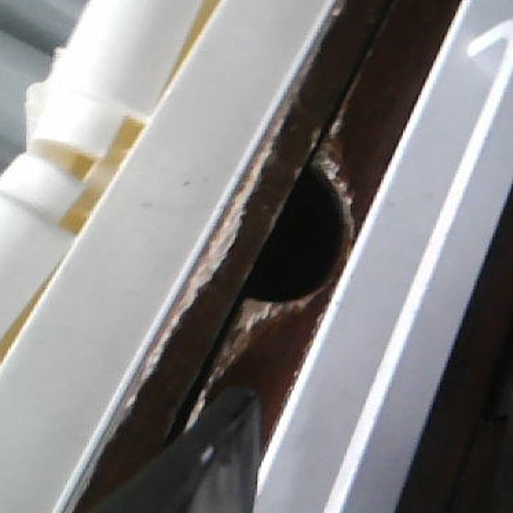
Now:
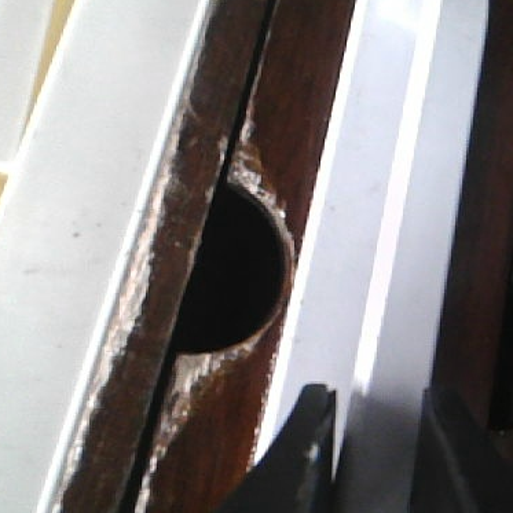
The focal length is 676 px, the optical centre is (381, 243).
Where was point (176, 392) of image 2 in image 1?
[239, 328]
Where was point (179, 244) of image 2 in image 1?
[266, 208]
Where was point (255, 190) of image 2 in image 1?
[332, 177]
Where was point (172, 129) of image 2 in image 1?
[278, 114]
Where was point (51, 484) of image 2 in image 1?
[129, 379]
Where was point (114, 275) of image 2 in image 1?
[209, 222]
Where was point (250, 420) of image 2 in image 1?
[292, 364]
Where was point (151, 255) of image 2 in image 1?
[244, 212]
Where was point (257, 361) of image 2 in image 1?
[307, 317]
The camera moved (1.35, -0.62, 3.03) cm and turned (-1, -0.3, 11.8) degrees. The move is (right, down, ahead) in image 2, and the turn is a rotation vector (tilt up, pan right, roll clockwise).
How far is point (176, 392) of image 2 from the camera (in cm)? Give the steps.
Same point in image 1: (239, 328)
Lens distortion: small
Corrected for the turn = (239, 328) rotated by (1, 0.3, -11.8) degrees = (262, 343)
Shift in x = 262 - 176 = 86 px
Pixels from centre = 262 - 381 = -119 px
Depth = (focal length · move right - pixels from centre · move ahead) / shift = (676 · 1.35 - (-119) · 3.03) / 86 = (912.6 - (-360.57)) / 86 = 1273.17 / 86 = 14.8 cm
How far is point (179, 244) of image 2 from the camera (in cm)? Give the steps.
Same point in image 1: (266, 208)
Lens distortion: small
Corrected for the turn = (266, 208) rotated by (1, 0.3, -11.8) degrees = (264, 220)
Shift in x = 264 - 179 = 85 px
Pixels from centre = 264 - 381 = -117 px
Depth = (focal length · move right - pixels from centre · move ahead) / shift = (676 · 1.35 - (-117) · 3.03) / 85 = (912.6 - (-354.51)) / 85 = 1267.11 / 85 = 14.9 cm
